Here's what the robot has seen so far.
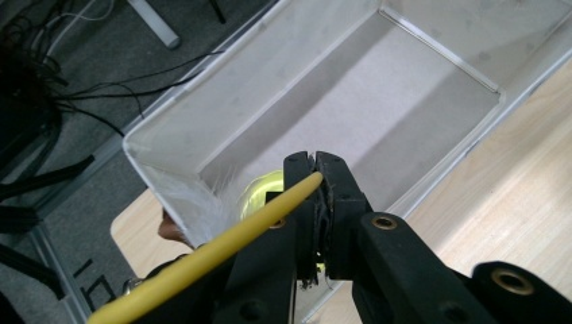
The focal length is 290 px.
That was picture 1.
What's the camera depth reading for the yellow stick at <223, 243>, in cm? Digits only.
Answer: 6.2
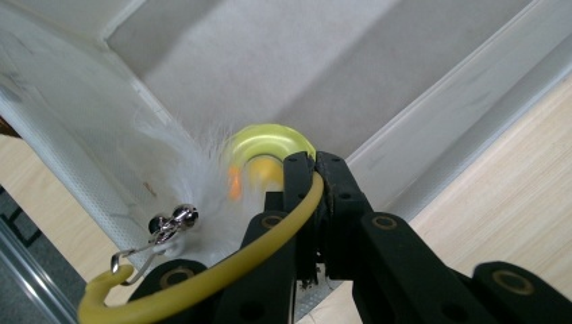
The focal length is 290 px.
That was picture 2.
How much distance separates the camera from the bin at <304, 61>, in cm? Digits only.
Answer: 29.9
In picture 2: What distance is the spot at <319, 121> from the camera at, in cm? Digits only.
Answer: 29.9
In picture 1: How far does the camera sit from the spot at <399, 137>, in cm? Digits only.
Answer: 47.6
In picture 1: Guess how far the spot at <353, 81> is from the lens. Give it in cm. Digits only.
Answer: 51.3
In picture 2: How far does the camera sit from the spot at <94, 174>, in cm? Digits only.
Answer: 12.3
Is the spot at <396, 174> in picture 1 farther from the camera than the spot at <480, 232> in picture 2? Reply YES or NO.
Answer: YES.
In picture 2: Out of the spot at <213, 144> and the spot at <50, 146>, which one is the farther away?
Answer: spot at <213, 144>
